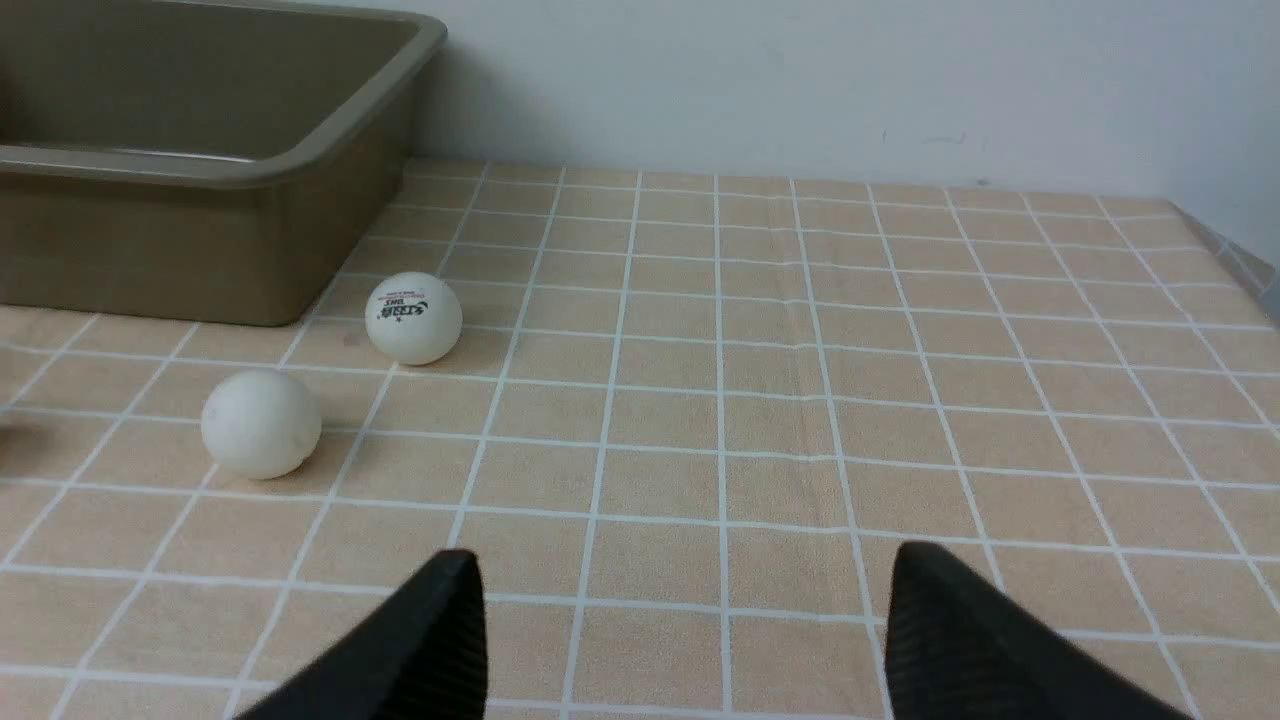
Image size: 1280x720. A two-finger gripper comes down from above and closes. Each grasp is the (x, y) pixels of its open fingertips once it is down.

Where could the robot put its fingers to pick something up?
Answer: [[188, 491], [341, 411]]

